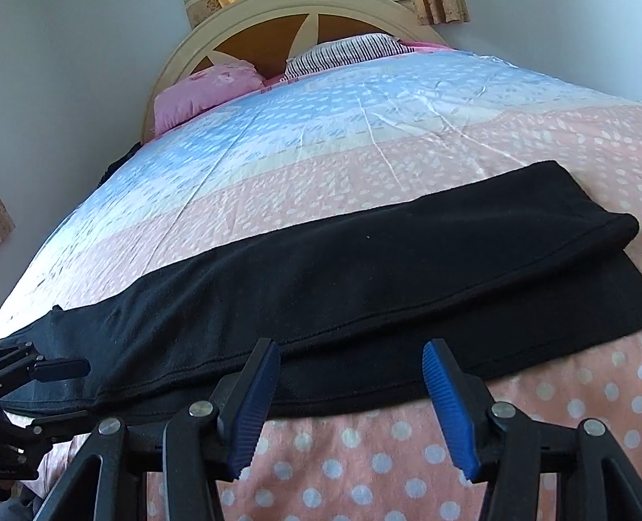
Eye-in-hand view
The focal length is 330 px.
**What's the depth of the surface at 114,44 in this frame? Roughly is fine. Use a full sentence.**
The scene depth at the surface at 114,44 is 145 centimeters.

**Of the two, the surface at 328,400 and the surface at 344,87, which is closest to the camera? Use a full sentence.**
Of the surface at 344,87 and the surface at 328,400, the one nearer the lens is the surface at 328,400.

**Find the distance between the surface at 366,7 and the camera. Roughly is fine. Use a full sentence.**
The photo places the surface at 366,7 at a depth of 138 centimeters.

**The surface at 221,424 vs the surface at 552,146: is the first one nearer the camera? True or false?**
True

**What depth would a depth sensor at the camera report for the surface at 485,84? Roughly is fine. Use a full sentence.**
The estimated depth of the surface at 485,84 from the camera is 56 centimeters.

**Distance from the surface at 552,146 to the surface at 366,7? Roughly is fine. Use a full sentence.**
As the crow flies, the surface at 366,7 to the surface at 552,146 is 170 centimeters.

